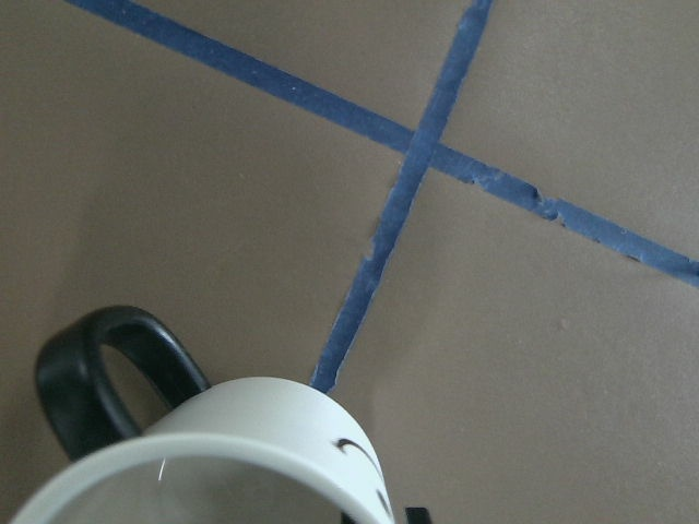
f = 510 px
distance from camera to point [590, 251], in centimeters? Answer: 20.1 centimeters.
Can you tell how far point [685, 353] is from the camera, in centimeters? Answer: 20.7 centimeters.
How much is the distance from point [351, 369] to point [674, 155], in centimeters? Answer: 15.5 centimeters.
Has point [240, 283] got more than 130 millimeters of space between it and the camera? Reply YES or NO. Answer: YES.
